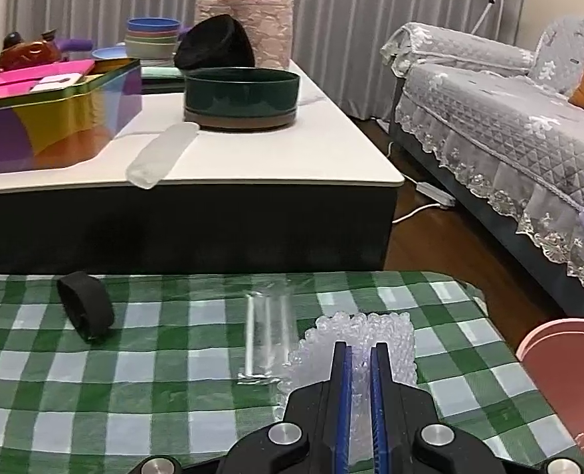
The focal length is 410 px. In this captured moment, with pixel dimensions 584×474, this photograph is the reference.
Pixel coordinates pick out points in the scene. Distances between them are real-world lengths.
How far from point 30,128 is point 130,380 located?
0.812ft

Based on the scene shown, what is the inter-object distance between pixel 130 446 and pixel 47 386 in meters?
0.090

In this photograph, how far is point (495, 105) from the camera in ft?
3.243

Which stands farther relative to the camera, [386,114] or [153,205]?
[386,114]

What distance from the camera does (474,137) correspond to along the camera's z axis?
109.5 cm

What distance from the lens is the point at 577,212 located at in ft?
2.281

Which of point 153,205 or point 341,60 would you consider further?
point 341,60

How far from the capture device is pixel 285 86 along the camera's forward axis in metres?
0.449

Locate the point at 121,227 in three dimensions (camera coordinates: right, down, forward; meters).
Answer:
(-0.154, -0.010, 0.346)

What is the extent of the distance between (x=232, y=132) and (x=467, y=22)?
7.137 ft

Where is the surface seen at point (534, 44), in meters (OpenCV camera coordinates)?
(1.307, -1.114, 1.819)

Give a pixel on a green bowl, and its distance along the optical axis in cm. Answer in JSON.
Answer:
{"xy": [241, 99], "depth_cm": 43.4}

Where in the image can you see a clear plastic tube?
(266, 338)

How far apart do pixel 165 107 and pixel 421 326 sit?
45.3 cm

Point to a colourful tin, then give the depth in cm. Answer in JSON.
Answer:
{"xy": [30, 125], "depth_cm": 32.1}

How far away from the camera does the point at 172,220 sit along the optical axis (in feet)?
1.144

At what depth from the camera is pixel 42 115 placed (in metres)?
0.319

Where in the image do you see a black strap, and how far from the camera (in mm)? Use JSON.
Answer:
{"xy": [87, 305], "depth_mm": 288}

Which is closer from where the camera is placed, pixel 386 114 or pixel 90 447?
pixel 90 447

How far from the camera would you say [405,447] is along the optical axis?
0.226 ft

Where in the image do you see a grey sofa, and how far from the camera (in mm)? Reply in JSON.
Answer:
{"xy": [562, 132], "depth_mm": 747}

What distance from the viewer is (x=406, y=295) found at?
1.240 ft
